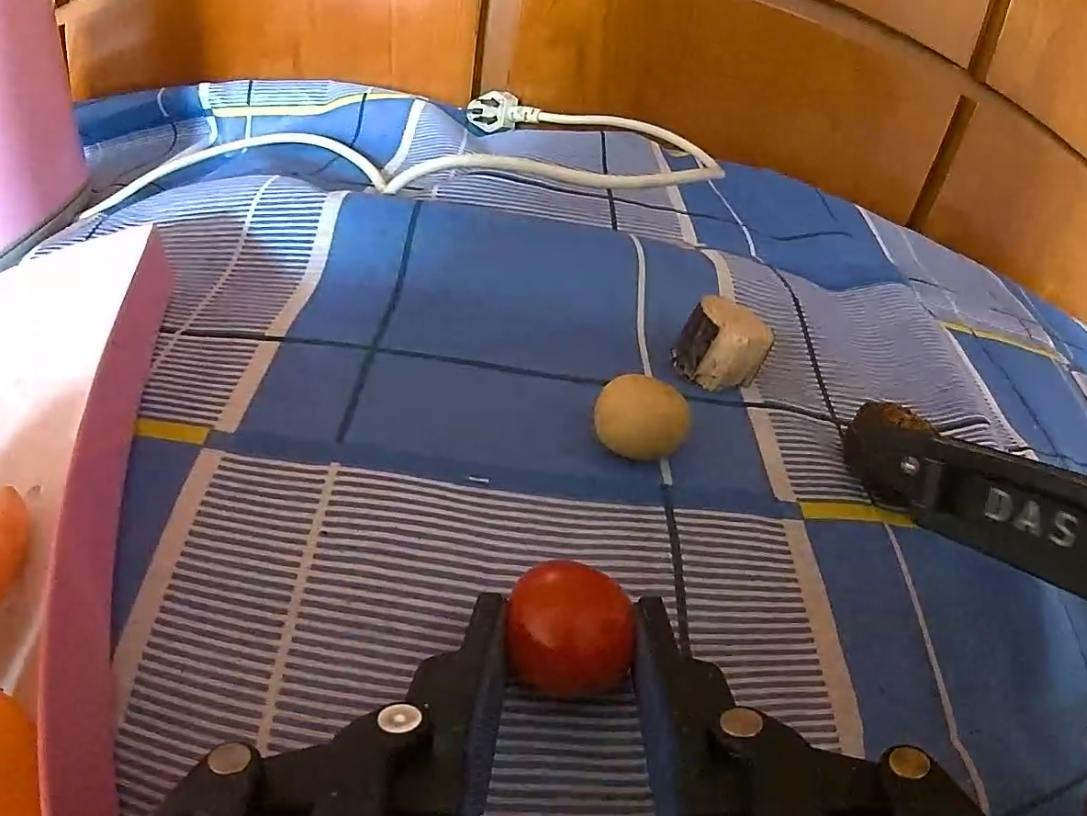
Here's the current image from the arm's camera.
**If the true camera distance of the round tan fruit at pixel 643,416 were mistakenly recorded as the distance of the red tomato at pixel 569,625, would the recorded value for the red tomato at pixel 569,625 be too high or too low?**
too high

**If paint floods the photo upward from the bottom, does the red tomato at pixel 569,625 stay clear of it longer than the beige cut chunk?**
no

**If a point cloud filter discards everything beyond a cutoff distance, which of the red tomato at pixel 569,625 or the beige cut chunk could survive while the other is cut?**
the red tomato

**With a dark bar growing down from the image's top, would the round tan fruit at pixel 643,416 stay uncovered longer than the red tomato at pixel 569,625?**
no

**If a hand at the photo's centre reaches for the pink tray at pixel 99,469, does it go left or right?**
left

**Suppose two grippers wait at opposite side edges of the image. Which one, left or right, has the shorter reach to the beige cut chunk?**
right

